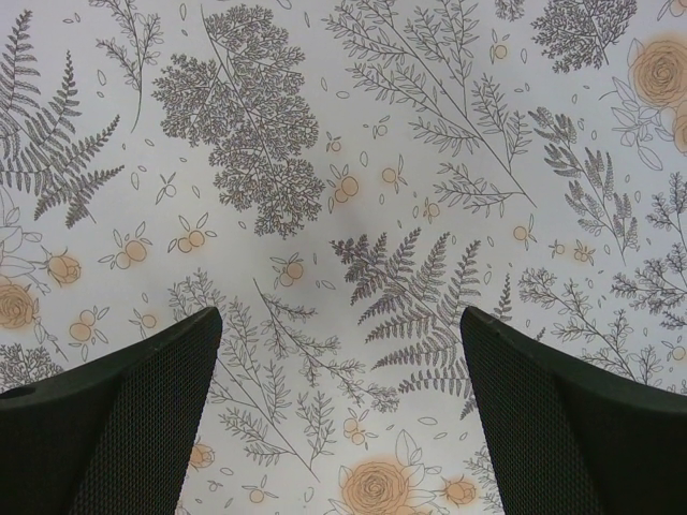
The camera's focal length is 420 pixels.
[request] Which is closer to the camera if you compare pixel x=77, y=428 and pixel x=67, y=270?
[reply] Pixel x=77, y=428
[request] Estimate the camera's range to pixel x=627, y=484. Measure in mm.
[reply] 63 millimeters
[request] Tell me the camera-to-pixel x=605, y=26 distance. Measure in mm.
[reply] 245 millimeters
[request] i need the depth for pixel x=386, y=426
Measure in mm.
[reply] 269 millimeters
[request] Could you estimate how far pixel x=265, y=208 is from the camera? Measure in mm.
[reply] 249 millimeters
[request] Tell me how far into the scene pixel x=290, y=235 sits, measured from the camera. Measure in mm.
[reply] 252 millimeters
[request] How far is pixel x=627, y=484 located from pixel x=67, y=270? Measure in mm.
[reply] 280 millimeters
